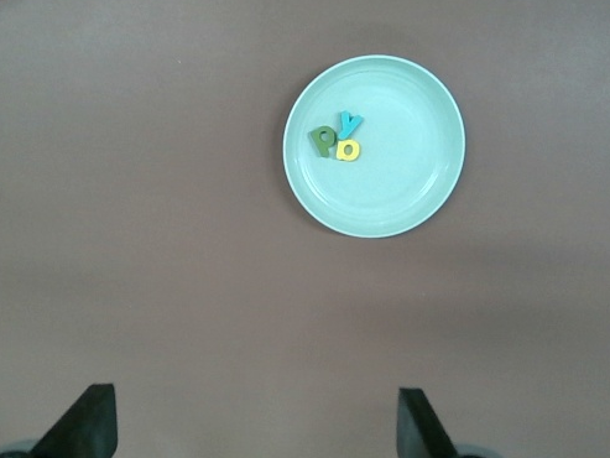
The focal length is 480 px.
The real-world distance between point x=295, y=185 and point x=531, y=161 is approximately 27.3 cm.
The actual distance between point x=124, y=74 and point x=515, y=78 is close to 43.5 cm.
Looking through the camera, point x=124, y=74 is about 52.7 cm away.
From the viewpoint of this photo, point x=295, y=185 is 53.4 cm away.
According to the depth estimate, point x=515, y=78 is 53.1 cm from the camera.
